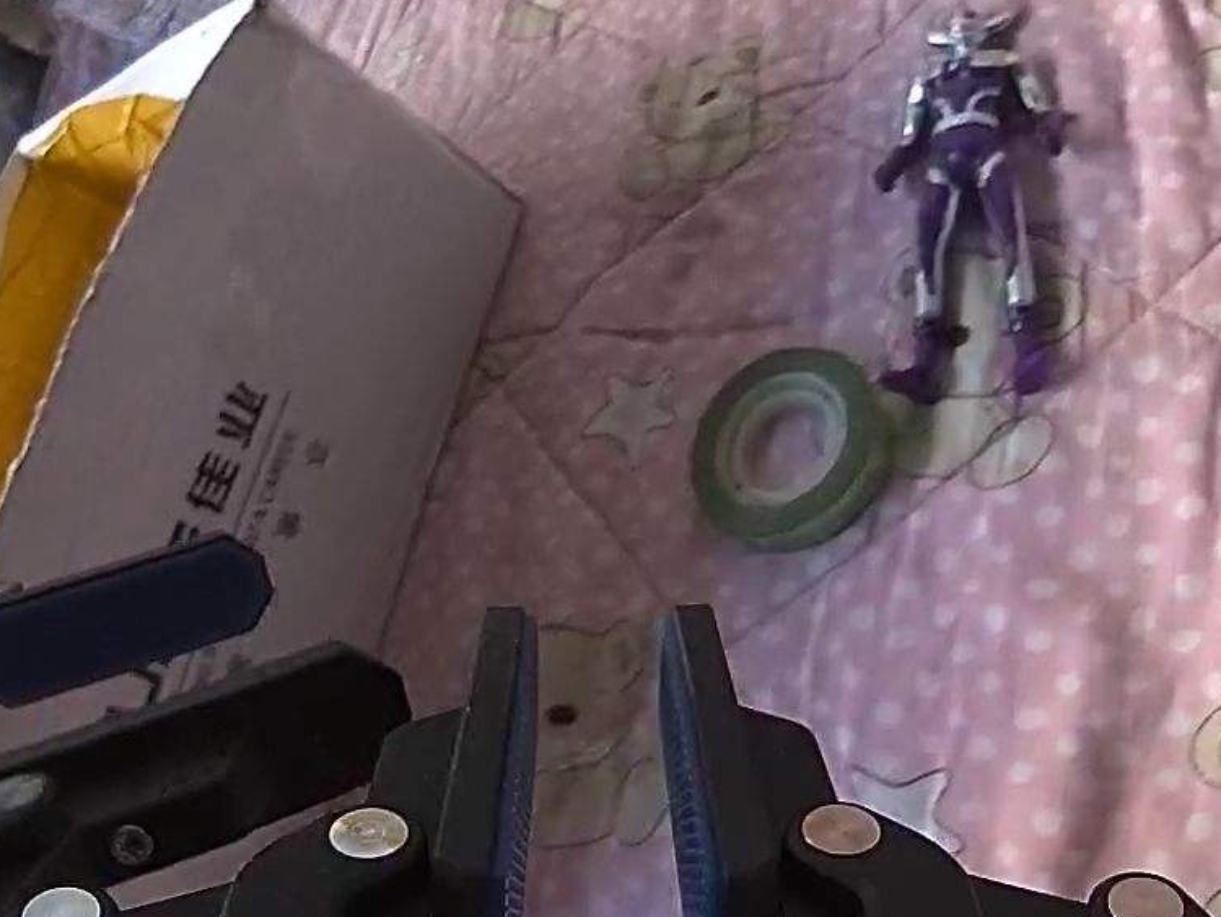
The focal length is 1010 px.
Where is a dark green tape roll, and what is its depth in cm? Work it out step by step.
Location: (795, 468)
Edge pixels: (699, 507), (881, 396)
Size in the image = √((881 − 699)² + (507 − 396)²) = 213 px
Real size ≈ 5.0 cm
Distance from the camera = focal length × real size / size in the image = 1010 × 5.0 / 213 = 23.7 cm
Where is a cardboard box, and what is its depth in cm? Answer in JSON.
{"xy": [295, 277], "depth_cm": 26.2}
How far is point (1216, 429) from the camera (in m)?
0.17
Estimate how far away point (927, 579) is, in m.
0.20
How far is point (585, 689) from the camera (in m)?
0.24
